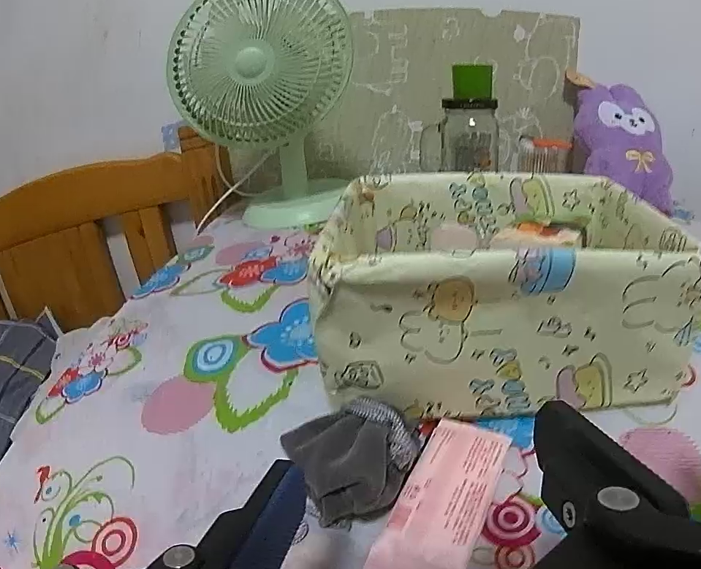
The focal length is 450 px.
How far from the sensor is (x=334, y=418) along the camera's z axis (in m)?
0.198

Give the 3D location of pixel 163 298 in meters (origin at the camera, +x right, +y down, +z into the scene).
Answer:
(-0.190, 0.008, 0.427)

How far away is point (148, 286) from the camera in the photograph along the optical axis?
464mm

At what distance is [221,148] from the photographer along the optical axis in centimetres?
68.0

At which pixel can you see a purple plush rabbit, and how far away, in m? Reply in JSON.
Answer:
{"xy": [627, 144], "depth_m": 0.508}

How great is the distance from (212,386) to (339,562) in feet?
0.525

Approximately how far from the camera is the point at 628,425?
0.654ft

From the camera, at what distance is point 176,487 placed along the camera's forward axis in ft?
0.695

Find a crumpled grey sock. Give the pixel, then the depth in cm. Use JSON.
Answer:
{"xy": [349, 458], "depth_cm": 17.2}

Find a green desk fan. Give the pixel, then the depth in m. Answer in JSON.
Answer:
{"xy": [261, 78], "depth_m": 0.446}

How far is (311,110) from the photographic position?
1.596ft

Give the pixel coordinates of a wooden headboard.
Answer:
(55, 245)

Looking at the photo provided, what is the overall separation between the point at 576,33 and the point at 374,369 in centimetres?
64.5

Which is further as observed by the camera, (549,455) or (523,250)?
(523,250)

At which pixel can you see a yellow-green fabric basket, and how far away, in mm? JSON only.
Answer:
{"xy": [503, 326], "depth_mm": 193}

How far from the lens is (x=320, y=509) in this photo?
0.580 feet

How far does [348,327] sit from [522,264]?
0.264 feet

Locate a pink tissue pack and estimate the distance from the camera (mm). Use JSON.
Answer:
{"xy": [444, 508], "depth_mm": 170}

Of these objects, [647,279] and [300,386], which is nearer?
[647,279]

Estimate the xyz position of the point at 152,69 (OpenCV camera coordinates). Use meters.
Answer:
(-0.356, -0.372, 0.660)

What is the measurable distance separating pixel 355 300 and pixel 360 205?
0.128 m

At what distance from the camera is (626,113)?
52.4cm

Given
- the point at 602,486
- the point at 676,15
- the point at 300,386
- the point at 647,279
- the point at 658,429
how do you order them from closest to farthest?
the point at 602,486 < the point at 647,279 < the point at 658,429 < the point at 300,386 < the point at 676,15
